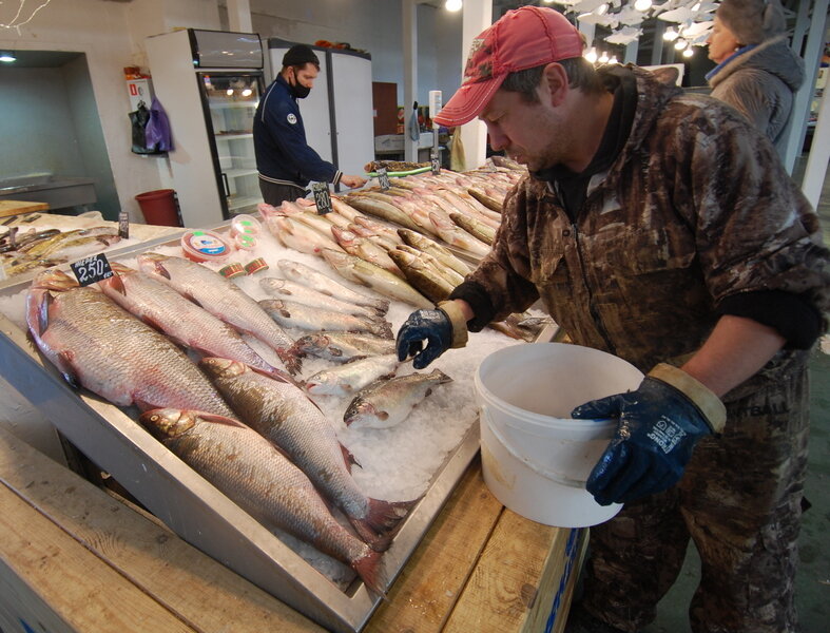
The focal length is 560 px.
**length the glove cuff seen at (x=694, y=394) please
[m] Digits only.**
0.118

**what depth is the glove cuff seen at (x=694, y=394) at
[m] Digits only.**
0.747

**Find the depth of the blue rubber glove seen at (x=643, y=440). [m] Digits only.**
0.707

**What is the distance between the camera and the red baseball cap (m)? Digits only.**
0.872

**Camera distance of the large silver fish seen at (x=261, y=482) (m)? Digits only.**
0.831

